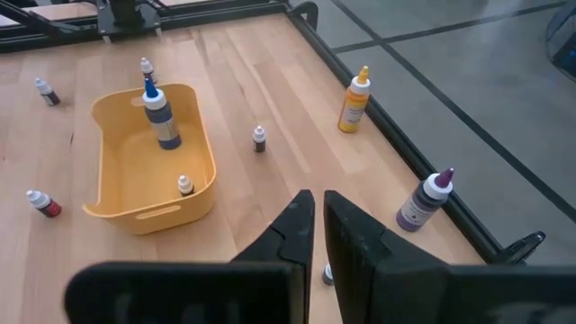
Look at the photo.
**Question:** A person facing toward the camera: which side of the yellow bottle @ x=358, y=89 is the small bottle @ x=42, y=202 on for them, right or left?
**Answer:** Right.

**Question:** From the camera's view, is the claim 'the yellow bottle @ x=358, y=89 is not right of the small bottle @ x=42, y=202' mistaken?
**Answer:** Yes.

